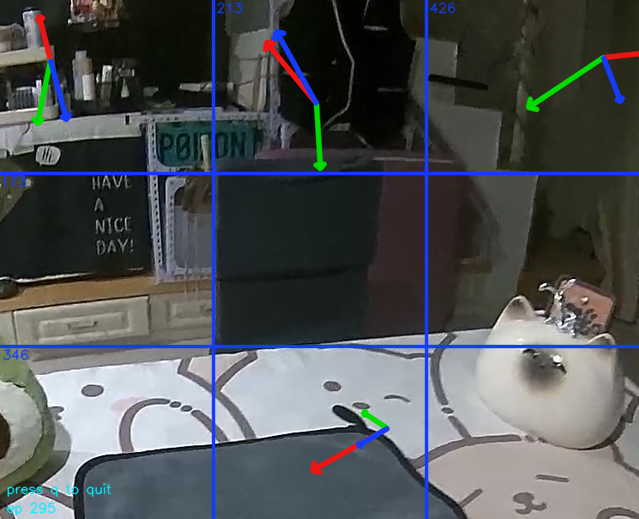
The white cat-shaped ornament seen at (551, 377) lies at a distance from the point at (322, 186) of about 0.845m.
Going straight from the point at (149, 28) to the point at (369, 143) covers 0.943m.
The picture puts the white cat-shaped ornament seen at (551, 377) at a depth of 0.620m.
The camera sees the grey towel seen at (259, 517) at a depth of 0.470m.
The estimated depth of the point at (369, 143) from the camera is 2.283m.
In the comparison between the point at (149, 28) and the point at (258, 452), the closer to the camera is the point at (258, 452).
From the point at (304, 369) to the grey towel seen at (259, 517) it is 0.265m.
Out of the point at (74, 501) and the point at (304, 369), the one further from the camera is the point at (304, 369).
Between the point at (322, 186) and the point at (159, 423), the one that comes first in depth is the point at (159, 423).
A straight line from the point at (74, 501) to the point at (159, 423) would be 0.150m long.
